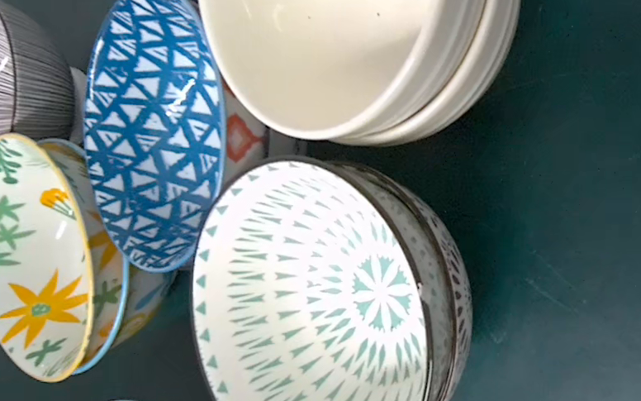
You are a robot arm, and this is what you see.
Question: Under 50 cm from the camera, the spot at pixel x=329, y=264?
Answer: Yes

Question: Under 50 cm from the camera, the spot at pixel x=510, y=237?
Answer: Yes

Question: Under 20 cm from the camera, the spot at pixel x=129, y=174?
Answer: No

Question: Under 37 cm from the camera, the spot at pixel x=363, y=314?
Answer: Yes

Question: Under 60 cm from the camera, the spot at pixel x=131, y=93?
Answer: Yes

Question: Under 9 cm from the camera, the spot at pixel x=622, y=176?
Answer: No

